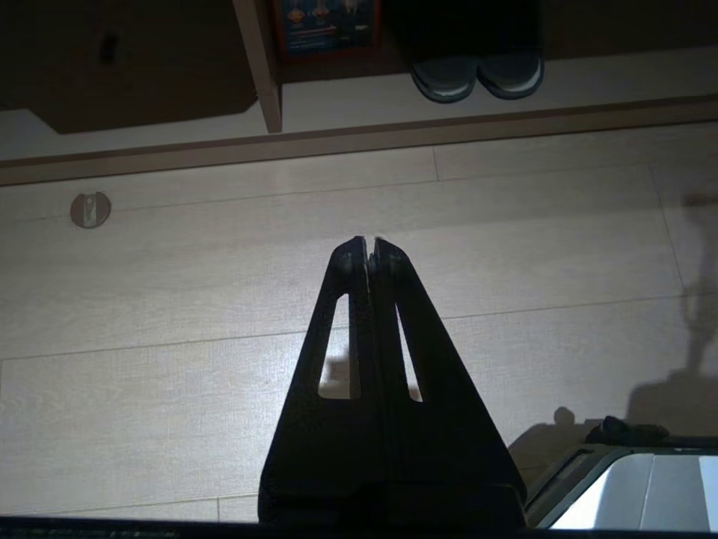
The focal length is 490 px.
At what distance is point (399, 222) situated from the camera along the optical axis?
0.692 meters

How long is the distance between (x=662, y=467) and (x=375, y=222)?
42.9 centimetres

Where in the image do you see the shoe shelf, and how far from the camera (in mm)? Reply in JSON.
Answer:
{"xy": [631, 71], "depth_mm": 672}

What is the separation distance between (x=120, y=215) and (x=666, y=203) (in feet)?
2.547

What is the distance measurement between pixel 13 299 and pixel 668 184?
3.080ft

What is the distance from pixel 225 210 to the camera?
68.5cm

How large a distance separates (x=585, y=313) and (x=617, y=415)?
5.30 inches

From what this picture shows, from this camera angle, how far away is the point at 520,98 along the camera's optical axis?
65.9 centimetres

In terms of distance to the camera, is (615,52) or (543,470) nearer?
(543,470)

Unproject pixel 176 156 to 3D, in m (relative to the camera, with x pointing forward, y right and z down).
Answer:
(0.659, -0.253, -0.157)

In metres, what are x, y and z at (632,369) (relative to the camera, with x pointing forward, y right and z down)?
(0.659, 0.358, 0.131)

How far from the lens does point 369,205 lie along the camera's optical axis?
69.6 centimetres

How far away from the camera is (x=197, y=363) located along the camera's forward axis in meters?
0.632

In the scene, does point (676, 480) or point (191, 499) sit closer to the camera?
point (676, 480)

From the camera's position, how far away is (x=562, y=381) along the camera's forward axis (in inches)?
25.56

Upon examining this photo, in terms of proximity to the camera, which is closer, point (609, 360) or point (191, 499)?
point (191, 499)

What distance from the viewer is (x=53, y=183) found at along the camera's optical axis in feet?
2.233

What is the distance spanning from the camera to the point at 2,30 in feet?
2.132
